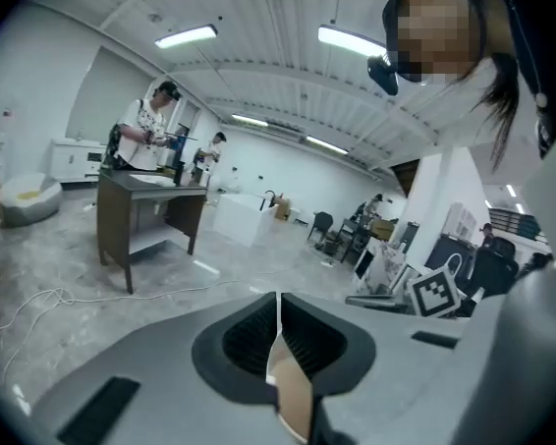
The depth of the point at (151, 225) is 1.17 meters.
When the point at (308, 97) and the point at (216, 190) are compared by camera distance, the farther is the point at (216, 190).
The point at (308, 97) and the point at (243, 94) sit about 1.62 meters from each other.
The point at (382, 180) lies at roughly 4.13 meters from the camera.
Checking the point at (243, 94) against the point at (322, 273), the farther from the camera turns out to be the point at (243, 94).
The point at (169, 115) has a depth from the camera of 2.76 meters.
